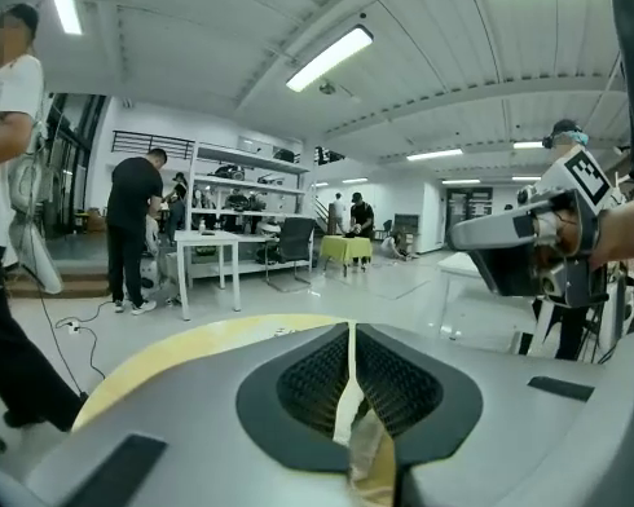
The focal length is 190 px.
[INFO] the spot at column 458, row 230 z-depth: 5.9 in
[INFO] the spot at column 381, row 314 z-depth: 83.3 in
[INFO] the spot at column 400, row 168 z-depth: 212.4 in
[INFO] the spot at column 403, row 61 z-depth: 59.8 in
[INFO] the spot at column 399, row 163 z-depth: 190.6 in
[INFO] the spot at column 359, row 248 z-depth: 138.9 in
